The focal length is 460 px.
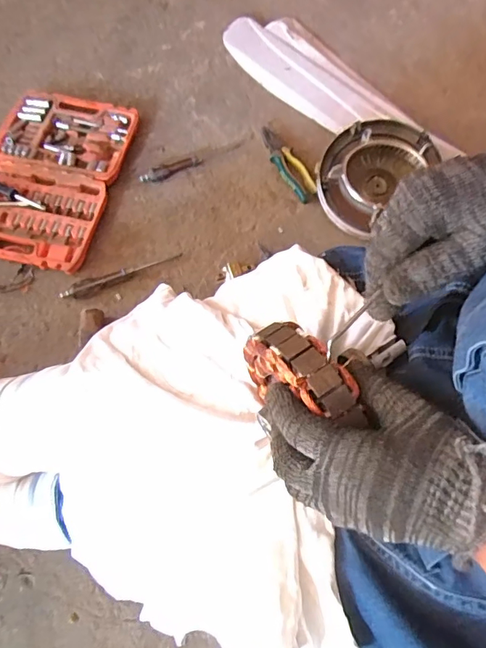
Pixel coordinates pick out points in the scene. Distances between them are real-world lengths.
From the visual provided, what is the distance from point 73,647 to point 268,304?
0.514 m

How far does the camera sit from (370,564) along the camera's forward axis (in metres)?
0.330

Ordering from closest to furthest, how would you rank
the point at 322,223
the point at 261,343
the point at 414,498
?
1. the point at 414,498
2. the point at 261,343
3. the point at 322,223

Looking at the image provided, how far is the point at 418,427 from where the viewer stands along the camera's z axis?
26.6 cm

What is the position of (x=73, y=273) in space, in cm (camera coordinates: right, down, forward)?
(-28.9, -8.5, 78.3)

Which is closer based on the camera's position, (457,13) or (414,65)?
(414,65)

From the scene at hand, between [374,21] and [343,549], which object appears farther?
[374,21]

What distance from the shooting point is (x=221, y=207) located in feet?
2.858

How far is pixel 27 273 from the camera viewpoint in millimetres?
781

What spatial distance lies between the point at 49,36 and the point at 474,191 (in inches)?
41.24

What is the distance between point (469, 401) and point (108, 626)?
0.566m

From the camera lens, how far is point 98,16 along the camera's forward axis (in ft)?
3.308

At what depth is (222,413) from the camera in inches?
15.87

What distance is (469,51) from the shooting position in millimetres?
1069

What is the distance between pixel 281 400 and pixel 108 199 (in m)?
0.663

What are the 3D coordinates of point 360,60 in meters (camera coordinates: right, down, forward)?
(0.262, -0.587, 1.028)

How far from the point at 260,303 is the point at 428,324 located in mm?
145

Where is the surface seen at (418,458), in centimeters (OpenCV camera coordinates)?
(9.7, 7.4, 25.4)

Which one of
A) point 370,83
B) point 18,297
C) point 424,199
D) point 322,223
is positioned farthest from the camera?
point 370,83

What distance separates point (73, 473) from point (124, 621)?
11.26 inches

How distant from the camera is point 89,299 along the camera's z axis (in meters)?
0.776

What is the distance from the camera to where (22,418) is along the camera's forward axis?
451 mm

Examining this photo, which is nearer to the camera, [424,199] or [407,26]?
[424,199]
